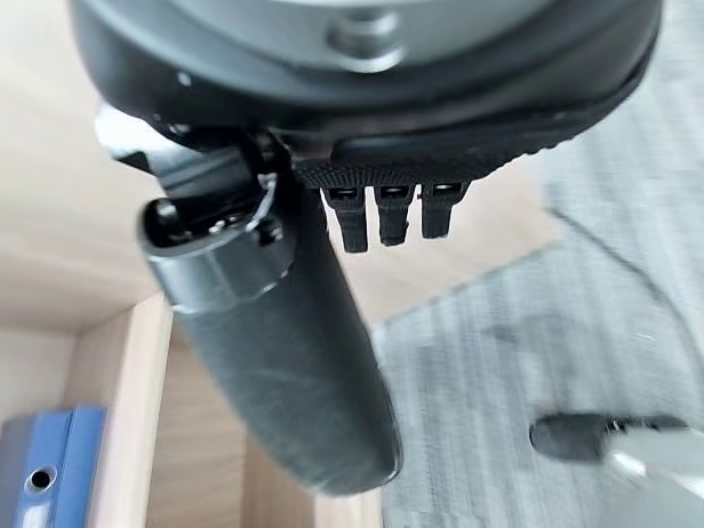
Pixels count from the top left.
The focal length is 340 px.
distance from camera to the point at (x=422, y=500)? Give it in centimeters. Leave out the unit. 63.4
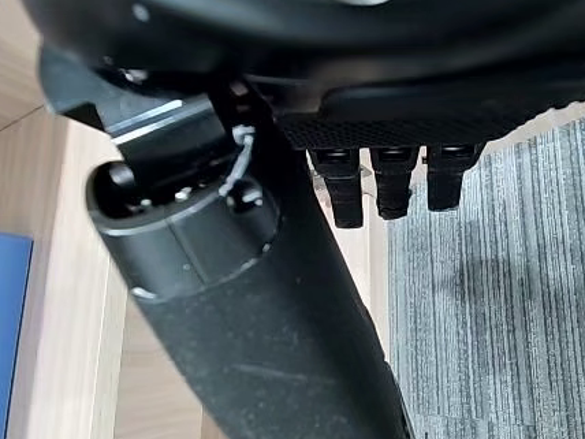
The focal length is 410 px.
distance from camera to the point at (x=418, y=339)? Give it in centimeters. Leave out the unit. 61.5
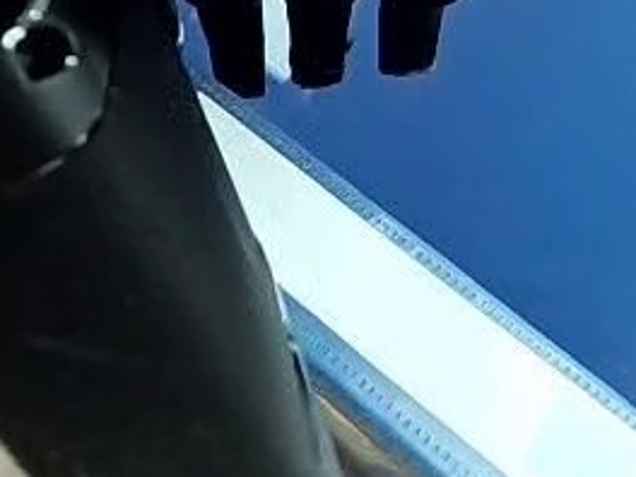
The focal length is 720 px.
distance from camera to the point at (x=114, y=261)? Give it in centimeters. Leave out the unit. 6.8
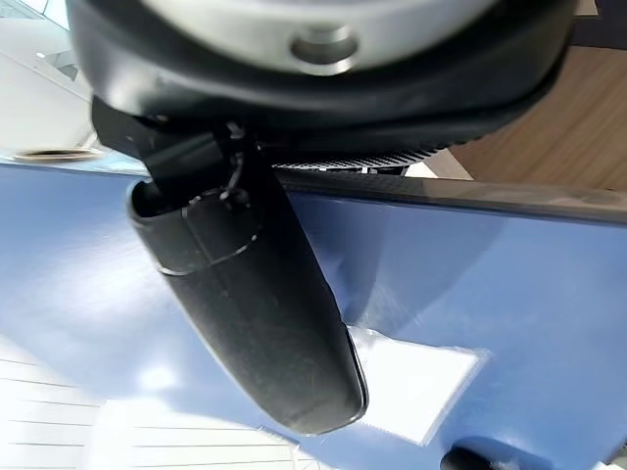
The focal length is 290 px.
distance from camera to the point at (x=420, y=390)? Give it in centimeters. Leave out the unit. 15.6
